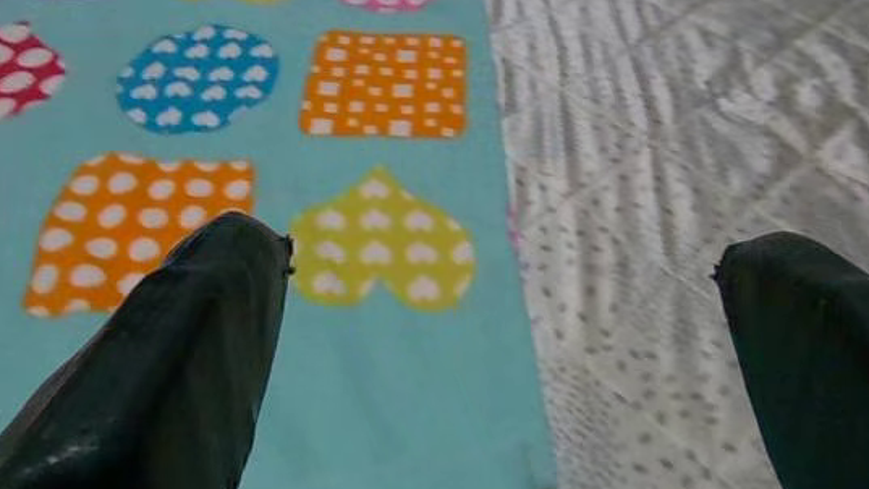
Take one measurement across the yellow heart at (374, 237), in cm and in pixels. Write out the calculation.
Actual size ≈ 12.5 cm
Opposite edges: (291, 232), (472, 244)
Size in pixels = sqrt((472 - 291)^2 + (244 - 232)^2) = 181 px
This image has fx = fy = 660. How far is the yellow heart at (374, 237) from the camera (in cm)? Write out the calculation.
Distance = focal length * actual size / size in pixels = 660 * 12.5 / 181 = 45.6 cm
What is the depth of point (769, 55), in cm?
64.1
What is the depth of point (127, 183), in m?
0.475
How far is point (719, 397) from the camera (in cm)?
40.3
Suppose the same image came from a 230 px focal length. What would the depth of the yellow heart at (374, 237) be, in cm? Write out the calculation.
Distance = focal length * actual size / size in pixels = 230 * 12.5 / 181 = 15.9 cm
